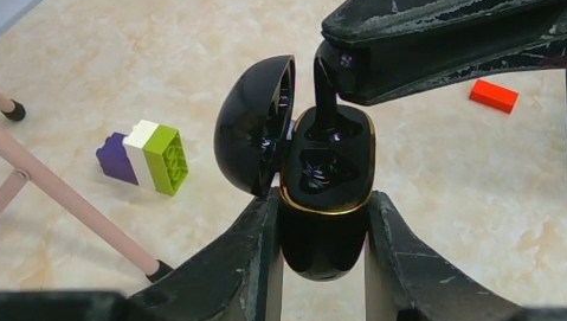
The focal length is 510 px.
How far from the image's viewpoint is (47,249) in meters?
0.474

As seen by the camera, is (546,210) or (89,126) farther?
(89,126)

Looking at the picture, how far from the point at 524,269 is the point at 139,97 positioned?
444mm

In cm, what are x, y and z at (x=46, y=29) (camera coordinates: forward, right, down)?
(68.5, -30.9, -17.3)

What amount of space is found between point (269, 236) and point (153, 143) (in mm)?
374

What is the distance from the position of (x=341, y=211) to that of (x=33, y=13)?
72.1cm

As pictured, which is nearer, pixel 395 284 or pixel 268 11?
pixel 395 284

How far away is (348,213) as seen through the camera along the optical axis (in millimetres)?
116

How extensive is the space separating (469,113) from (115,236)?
39.5 cm

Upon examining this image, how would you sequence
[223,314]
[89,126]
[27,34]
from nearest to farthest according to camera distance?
[223,314] < [89,126] < [27,34]

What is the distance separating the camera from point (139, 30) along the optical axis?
0.679 meters

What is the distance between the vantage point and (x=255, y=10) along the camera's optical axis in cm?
70.5

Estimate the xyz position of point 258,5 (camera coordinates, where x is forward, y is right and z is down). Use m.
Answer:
(0.714, -0.034, -0.218)

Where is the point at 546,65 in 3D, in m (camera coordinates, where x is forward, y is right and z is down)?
(0.131, 0.071, -0.025)

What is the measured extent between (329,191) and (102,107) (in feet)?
1.707

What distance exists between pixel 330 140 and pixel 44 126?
20.27 inches

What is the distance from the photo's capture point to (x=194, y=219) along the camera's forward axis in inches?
19.23

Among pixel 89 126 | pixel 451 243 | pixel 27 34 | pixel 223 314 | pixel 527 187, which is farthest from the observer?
pixel 27 34

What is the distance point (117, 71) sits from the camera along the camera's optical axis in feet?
2.060

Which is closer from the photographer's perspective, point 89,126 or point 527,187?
point 527,187

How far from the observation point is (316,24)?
68.2 cm

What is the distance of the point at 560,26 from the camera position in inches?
4.94

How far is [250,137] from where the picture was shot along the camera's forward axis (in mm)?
116
